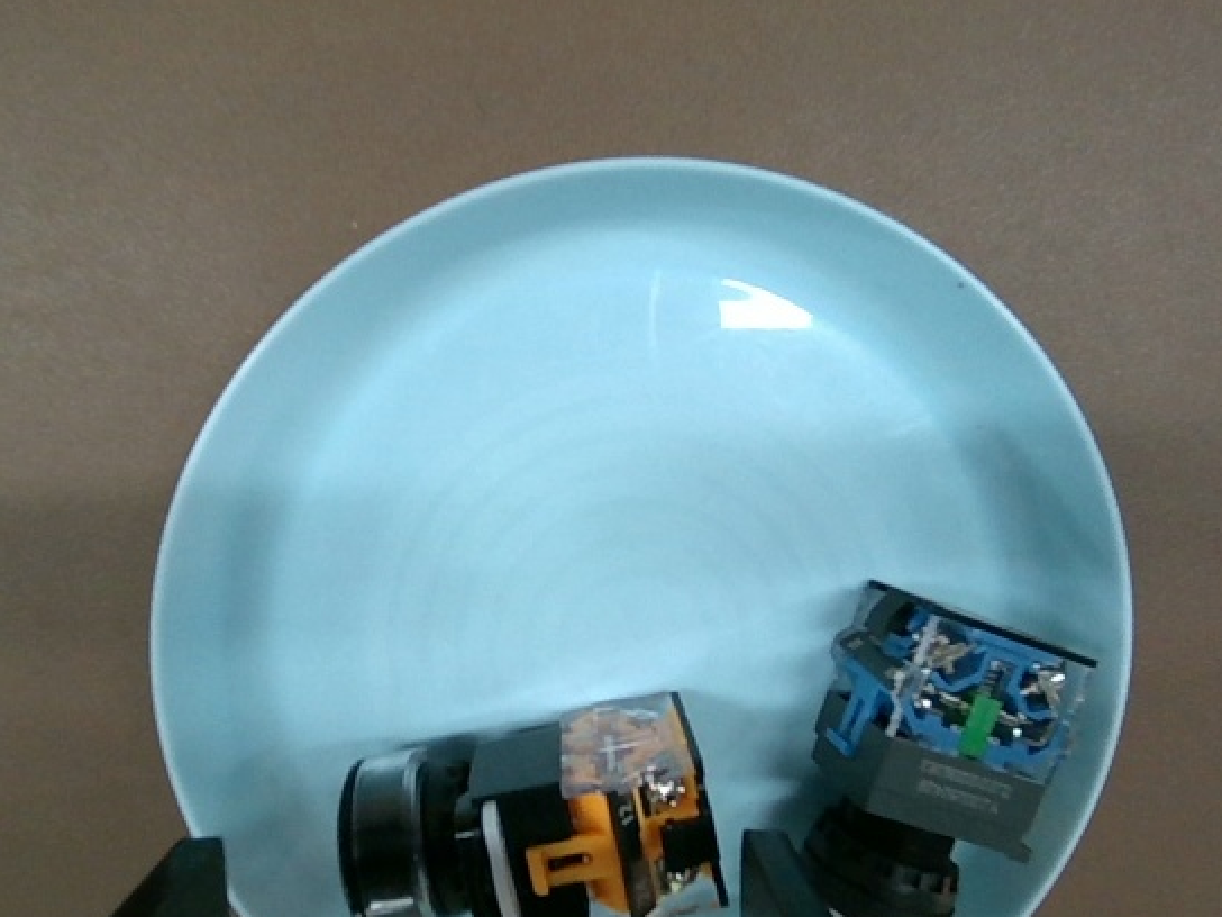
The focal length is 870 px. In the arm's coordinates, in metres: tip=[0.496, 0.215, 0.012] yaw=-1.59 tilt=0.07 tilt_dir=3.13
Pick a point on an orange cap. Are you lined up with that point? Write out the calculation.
Orange cap: at (549, 850)
Where the gripper would land: (489, 851)
Gap right in the image ≈ 0.012 m
Gap up in the image ≈ 0.007 m
Image right, in the arm's axes = (cos(yaw), sin(yaw)) = (cos(-1.59), sin(-1.59)) = (-0.019, -1.000)
Image up, in the arm's axes = (-sin(yaw), cos(yaw)) = (1.000, -0.019)
Move = gap right × image right + gap up × image up = 0.012 × (-0.019, -1.000) + 0.007 × (1.000, -0.019) = (0.007, -0.012) m
Target = tip + move = (0.496, 0.215) + (0.007, -0.012) = (0.503, 0.203) m
Distance to move = √(0.007² + (-0.012)²) = 0.014 m
Lined up (within 0.02 m)? 0.014 < 0.02, so yes
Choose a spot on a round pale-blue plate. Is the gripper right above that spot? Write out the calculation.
Round pale-blue plate: at (627, 378)
Where the gripper would land: (489, 851)
Gap right in the image ≈ 0.029 m
Gap up in the image ≈ 0.088 m
Image right, in the arm's axes = (cos(yaw), sin(yaw)) = (cos(-1.59), sin(-1.59)) = (-0.019, -1.000)
Image up, in the arm's axes = (-sin(yaw), cos(yaw)) = (1.000, -0.019)
Move = gap right × image right + gap up × image up = 0.029 × (-0.019, -1.000) + 0.088 × (1.000, -0.019) = (0.087, -0.031) m
Target = tip + move = (0.496, 0.215) + (0.087, -0.031) = (0.583, 0.184) m
Distance to move = √(0.087² + (-0.031)²) = 0.092 m
Lined up (within 0.02 m)? 0.092 ≥ 0.02, so no
